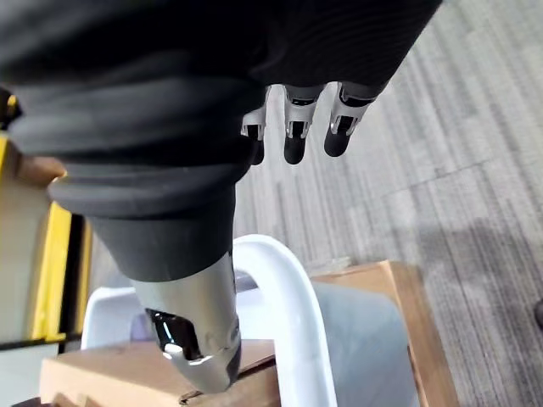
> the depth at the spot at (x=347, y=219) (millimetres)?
668
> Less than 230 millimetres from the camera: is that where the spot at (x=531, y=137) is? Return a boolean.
False
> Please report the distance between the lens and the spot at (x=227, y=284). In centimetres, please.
8.1
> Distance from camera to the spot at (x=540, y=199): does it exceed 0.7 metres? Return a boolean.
False
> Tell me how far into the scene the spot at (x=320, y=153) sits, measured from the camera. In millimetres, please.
754
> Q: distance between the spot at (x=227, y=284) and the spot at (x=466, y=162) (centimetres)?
62.8
